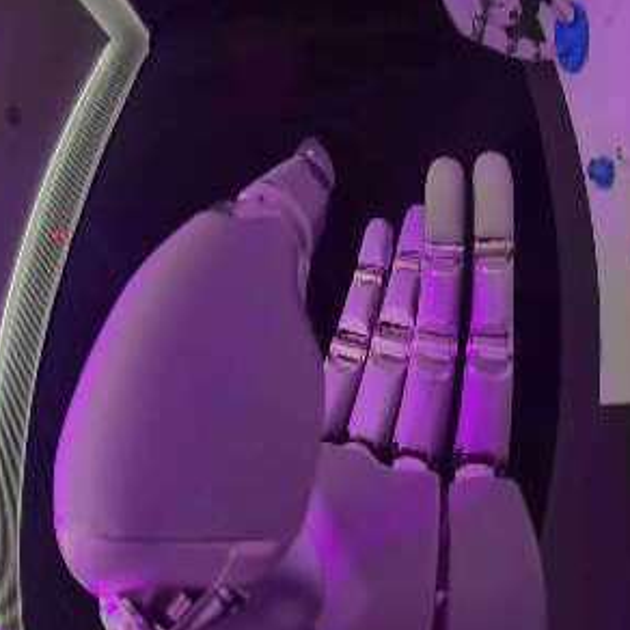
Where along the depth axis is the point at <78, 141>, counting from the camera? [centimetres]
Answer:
94.1 centimetres
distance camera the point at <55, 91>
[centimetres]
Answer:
82.9 centimetres
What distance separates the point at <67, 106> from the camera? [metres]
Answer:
0.902 metres
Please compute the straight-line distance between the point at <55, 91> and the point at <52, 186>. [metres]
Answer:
0.399 metres
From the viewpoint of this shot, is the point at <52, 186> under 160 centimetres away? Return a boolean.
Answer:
True
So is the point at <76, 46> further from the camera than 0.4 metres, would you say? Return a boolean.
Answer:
True
